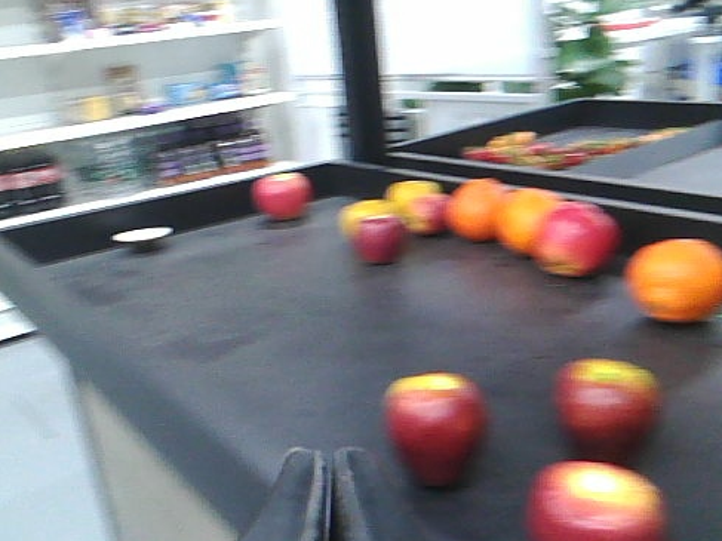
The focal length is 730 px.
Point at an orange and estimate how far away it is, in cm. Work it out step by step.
Location: (681, 277)
Edge pixels: (681, 239), (681, 322)
Size in the image = 322 - 239 = 83 px
Real size ≈ 8.9 cm
Depth = focal length * real size / size in the image = 730 * 8.9 / 83 = 78.3 cm
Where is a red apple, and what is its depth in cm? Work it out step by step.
Location: (578, 236)
Edge pixels: (539, 228), (614, 252)
Size in the image = sqrt((614 - 539)^2 + (252 - 228)^2) = 79 px
Real size ≈ 9.8 cm
Depth = focal length * real size / size in the image = 730 * 9.8 / 79 = 90.6 cm
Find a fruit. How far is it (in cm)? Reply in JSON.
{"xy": [595, 518], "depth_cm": 42.2}
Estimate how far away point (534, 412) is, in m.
0.661
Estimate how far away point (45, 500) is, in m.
1.846
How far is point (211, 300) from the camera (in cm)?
101.8
